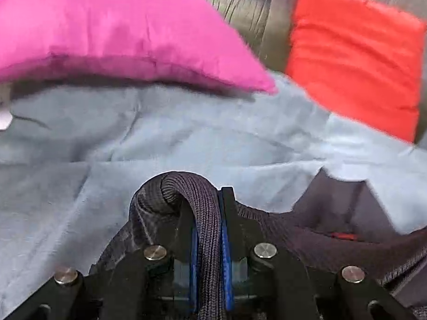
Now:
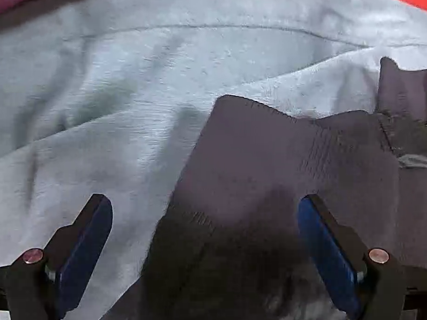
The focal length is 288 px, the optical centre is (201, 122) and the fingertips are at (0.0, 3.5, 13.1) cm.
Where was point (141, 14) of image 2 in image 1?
[174, 109]
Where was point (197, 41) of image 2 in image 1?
[201, 133]
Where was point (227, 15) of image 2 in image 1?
[224, 122]
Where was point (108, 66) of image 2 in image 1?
[146, 133]
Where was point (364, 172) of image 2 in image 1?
[272, 232]
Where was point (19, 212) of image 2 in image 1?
[69, 197]
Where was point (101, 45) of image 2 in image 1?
[146, 120]
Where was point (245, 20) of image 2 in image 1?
[234, 127]
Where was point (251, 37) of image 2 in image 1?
[235, 139]
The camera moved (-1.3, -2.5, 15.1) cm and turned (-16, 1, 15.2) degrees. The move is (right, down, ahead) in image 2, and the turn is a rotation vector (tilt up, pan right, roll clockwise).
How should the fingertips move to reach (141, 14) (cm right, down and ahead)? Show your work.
In image 1: (174, 109)
Lens distortion: too large to triangulate
Estimated depth: about 22.2 cm
Right of the camera: about -5.0 cm
Down from the camera: about -8.9 cm
Offset = (right, down, depth) - fingertips = (-5.0, -8.9, 22.2) - (0.0, 3.5, 13.1) = (-5.0, -12.4, 9.1) cm
Between the fingers? no
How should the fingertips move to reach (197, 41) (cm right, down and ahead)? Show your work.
In image 1: (201, 133)
Lens distortion: too large to triangulate
Estimated depth: about 23.1 cm
Right of the camera = (x - centre x) * depth / focal length = (197 - 201) * 23.1 / 288 = -0.3 cm
Down from the camera = (y - centre y) * depth / focal length = (41 - 122) * 23.1 / 288 = -6.5 cm
Offset = (right, down, depth) - fingertips = (-0.3, -6.5, 23.1) - (0.0, 3.5, 13.1) = (-0.3, -10.0, 10.0) cm
Between the fingers? no
